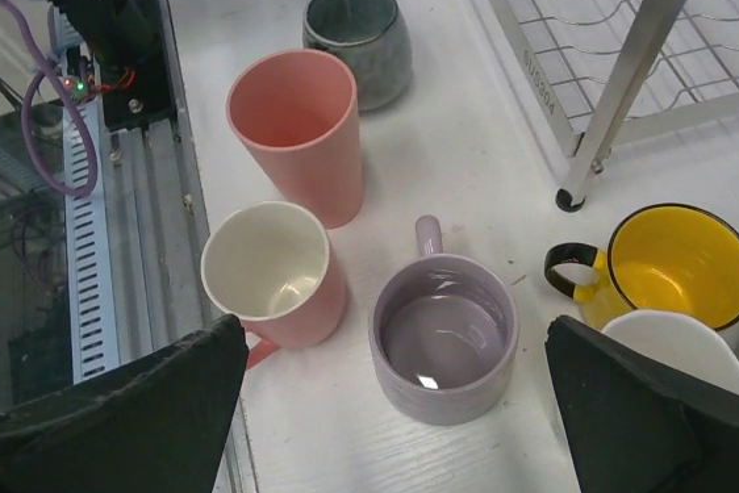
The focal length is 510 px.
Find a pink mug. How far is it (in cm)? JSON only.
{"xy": [272, 274], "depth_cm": 38.8}
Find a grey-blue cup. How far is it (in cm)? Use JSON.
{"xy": [354, 21], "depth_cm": 44.1}
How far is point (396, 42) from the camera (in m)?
0.43
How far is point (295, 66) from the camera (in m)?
0.36
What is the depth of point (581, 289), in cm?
36.3
